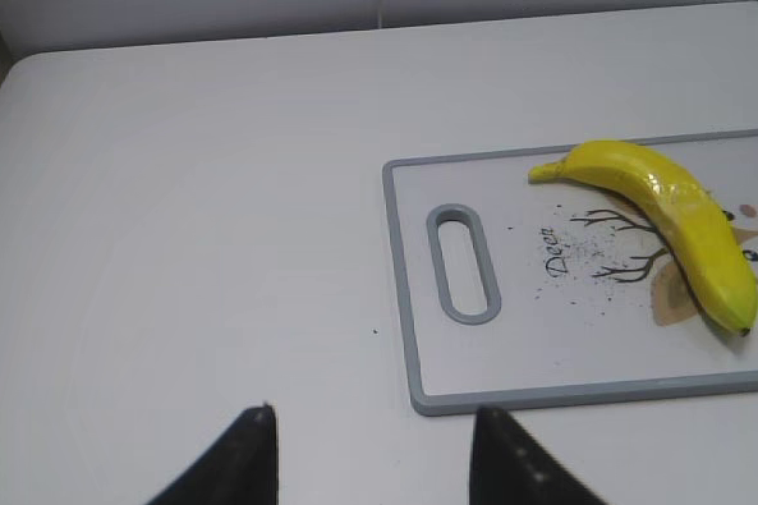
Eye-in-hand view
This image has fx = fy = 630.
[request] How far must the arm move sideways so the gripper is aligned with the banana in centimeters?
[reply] right 21.0
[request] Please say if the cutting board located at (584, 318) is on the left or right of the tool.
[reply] right
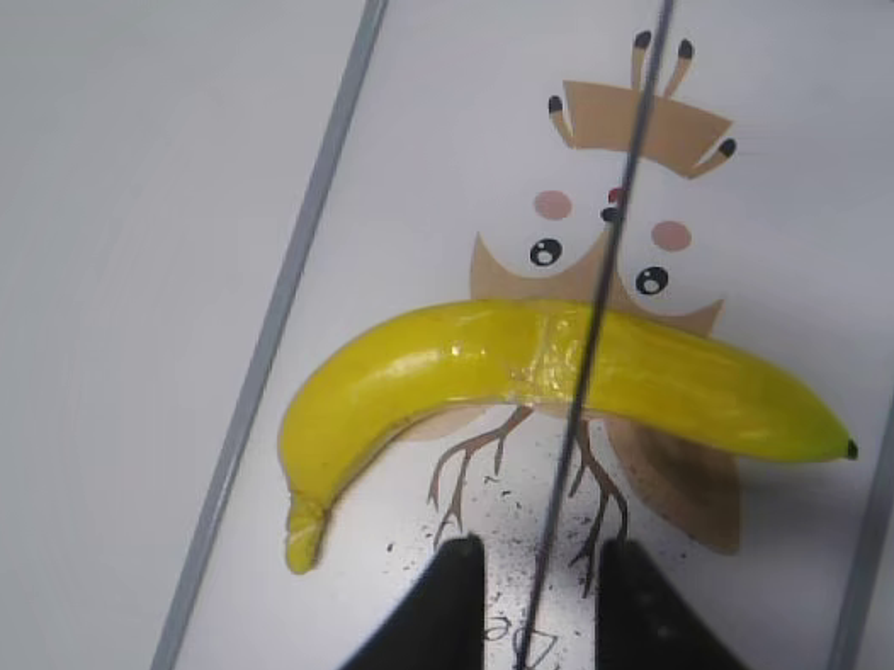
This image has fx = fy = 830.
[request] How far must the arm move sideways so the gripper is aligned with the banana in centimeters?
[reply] left 2.0
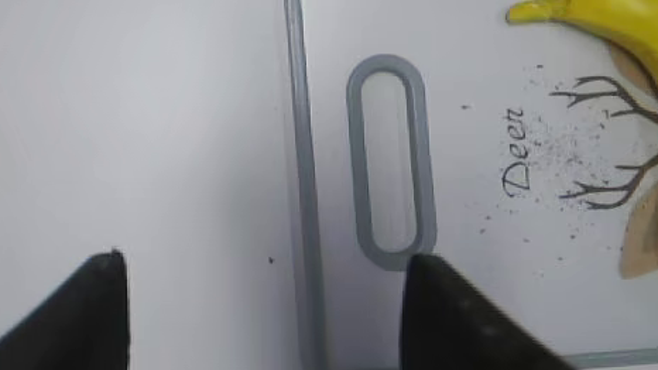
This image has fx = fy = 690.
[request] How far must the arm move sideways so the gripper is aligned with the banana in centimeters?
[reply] right 17.2
